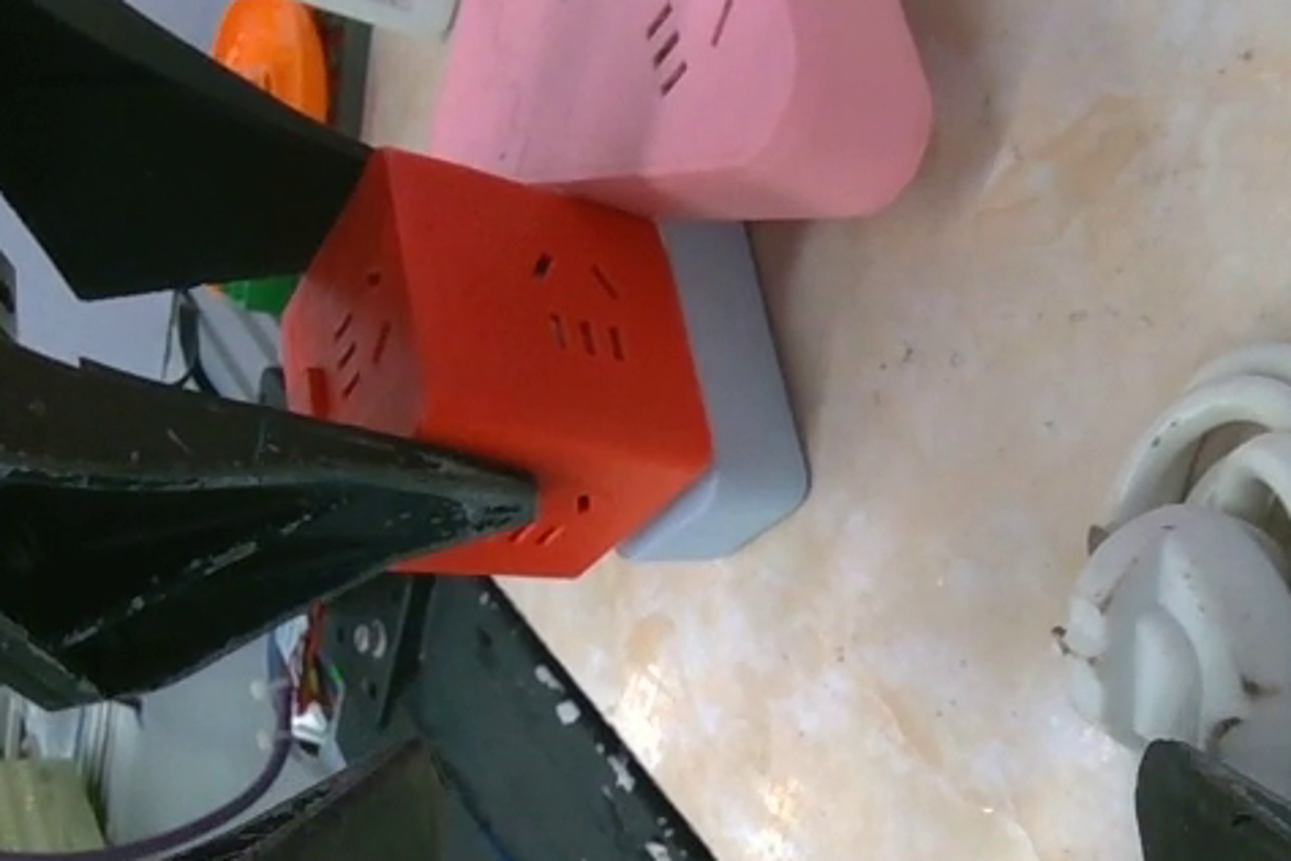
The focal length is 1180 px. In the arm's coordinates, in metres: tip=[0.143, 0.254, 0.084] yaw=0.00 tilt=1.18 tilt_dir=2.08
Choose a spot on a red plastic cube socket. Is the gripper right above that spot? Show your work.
Red plastic cube socket: at (480, 317)
Where the gripper would land: (1133, 748)
Error right in the image ≈ -0.073 m
Error up in the image ≈ 0.073 m
Image right, in the arm's axes = (cos(yaw), sin(yaw)) = (cos(0.00), sin(0.00)) = (1.000, 0.000)
Image up, in the arm's axes = (-sin(yaw), cos(yaw)) = (0.000, 1.000)
Move = error right × image right + error up × image up = -0.073 × (1.000, 0.000) + 0.073 × (0.000, 1.000) = (-0.073, 0.073) m
Goal = tip + move = (0.143, 0.254) + (-0.073, 0.073) = (0.070, 0.327) m
Distance to move = √((-0.073)² + 0.073²) = 0.103 m
Lined up (within 0.02 m)? 0.103 ≥ 0.02, so no
